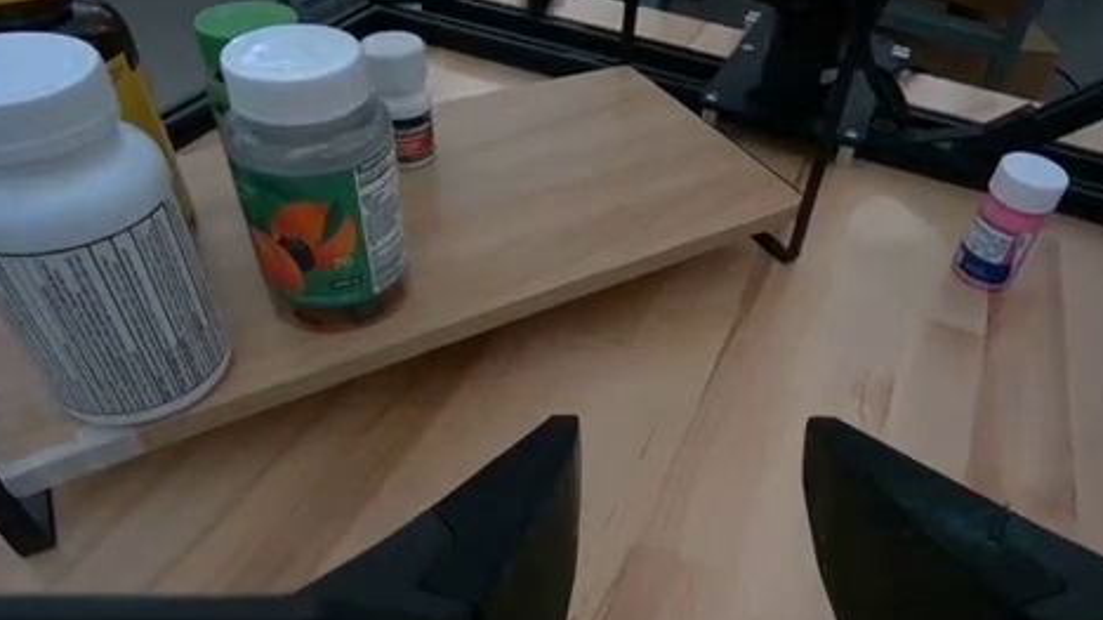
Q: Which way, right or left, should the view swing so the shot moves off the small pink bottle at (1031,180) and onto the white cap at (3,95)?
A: left
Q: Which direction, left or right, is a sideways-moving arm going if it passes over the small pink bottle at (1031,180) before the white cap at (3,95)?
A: left
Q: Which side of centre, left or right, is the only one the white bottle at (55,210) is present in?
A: left
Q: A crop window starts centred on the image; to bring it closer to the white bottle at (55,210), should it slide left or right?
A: left
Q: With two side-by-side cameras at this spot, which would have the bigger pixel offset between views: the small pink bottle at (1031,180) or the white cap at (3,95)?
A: the white cap
